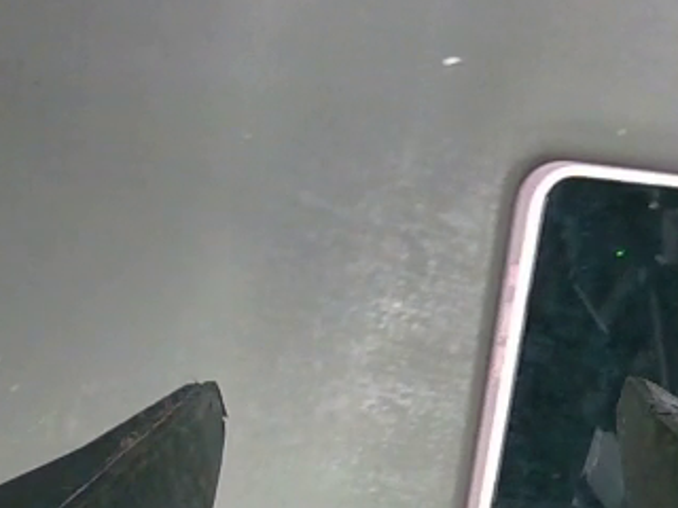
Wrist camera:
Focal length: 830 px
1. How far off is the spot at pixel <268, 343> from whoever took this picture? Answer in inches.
~9.6 inches
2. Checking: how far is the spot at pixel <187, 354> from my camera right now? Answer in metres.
~0.238 metres
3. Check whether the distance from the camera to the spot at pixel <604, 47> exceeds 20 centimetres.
yes
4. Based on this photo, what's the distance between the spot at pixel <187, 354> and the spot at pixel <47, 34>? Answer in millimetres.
~91 millimetres
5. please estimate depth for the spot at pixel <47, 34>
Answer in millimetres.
~213 millimetres
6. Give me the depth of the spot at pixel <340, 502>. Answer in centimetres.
~26.1 centimetres
